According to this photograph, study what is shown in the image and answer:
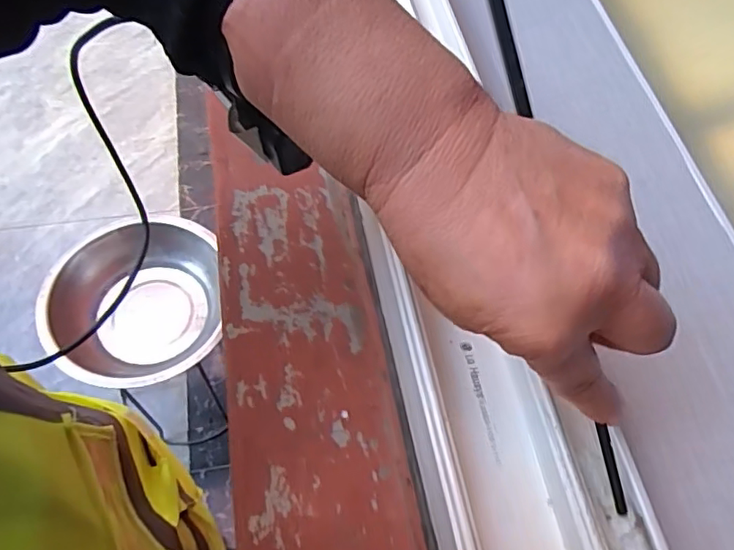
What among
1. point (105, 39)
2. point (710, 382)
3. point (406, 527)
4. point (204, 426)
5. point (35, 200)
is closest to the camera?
point (406, 527)

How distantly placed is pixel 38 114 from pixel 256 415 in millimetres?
1910

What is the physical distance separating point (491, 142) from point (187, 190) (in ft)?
5.76

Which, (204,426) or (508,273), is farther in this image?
(204,426)

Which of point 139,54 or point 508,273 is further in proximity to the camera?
point 139,54

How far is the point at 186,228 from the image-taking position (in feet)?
3.84

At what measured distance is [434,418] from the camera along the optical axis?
26.0cm

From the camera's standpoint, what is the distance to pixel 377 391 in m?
0.33

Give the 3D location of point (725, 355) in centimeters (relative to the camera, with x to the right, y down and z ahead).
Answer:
(20.8, 4.7, 33.6)

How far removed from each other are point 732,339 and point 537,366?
0.702 ft

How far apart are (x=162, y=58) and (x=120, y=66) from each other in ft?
0.51

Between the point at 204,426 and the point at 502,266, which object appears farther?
the point at 204,426

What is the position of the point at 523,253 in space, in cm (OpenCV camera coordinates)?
(4.9, -0.7, 18.2)

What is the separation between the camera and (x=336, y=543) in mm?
288

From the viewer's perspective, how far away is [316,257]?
1.217ft

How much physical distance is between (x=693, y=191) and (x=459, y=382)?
20.7 cm

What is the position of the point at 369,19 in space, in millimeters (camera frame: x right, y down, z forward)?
(1, -84, 190)

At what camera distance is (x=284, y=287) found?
36.0cm

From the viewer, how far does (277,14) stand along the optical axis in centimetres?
18.2

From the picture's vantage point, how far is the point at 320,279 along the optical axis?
36.4 cm

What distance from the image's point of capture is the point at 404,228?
196mm

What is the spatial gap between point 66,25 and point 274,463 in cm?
198.4

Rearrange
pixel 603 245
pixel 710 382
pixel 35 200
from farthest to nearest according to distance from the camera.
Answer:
pixel 35 200
pixel 710 382
pixel 603 245
